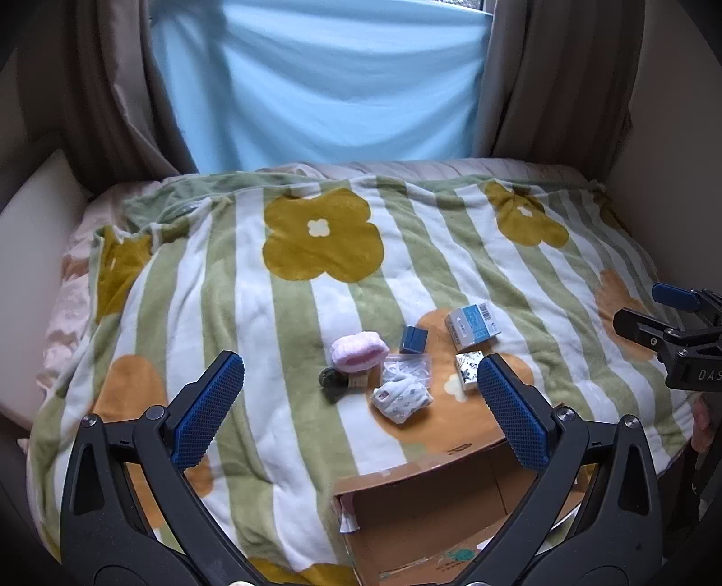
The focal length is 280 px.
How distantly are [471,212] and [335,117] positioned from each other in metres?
0.563

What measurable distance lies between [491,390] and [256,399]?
1.226 ft

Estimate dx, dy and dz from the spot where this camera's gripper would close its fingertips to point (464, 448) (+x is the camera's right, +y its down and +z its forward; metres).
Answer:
(0.133, 0.186, 0.157)

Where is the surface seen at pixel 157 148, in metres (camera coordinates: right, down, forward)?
(-0.610, -0.383, 0.606)

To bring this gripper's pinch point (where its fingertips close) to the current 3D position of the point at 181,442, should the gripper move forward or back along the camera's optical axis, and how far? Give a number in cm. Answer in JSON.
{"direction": "back", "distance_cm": 7.4}

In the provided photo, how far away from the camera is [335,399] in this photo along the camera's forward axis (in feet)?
1.303

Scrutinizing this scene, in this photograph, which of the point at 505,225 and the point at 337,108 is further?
the point at 337,108

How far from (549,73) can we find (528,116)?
0.649 feet

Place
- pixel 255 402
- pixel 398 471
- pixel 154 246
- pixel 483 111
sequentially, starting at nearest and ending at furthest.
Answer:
pixel 398 471, pixel 255 402, pixel 154 246, pixel 483 111

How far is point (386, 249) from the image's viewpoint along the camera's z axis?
1.863ft

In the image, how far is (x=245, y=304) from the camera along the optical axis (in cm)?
44.4

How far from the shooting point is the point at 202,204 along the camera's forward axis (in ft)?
1.806

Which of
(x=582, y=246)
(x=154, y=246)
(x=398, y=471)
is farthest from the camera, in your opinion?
(x=582, y=246)

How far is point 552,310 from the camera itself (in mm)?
480

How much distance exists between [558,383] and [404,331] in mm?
316

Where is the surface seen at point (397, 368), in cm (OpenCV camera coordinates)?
(5.9, 14.8, 42.6)

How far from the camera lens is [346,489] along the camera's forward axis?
0.227 m

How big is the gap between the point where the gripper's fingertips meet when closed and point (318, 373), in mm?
322

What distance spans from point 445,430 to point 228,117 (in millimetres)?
1020

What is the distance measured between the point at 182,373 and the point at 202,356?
0.044 m

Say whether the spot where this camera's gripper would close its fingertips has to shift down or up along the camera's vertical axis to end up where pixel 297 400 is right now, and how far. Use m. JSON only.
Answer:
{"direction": "down", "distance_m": 0.157}

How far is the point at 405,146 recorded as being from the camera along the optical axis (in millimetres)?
987

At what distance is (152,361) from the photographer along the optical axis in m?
0.327

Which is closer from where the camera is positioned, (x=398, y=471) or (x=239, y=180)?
(x=398, y=471)

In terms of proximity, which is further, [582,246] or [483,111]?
[483,111]

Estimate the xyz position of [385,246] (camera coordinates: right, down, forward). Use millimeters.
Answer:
(51, -61, 571)

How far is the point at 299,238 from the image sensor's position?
56.6 cm
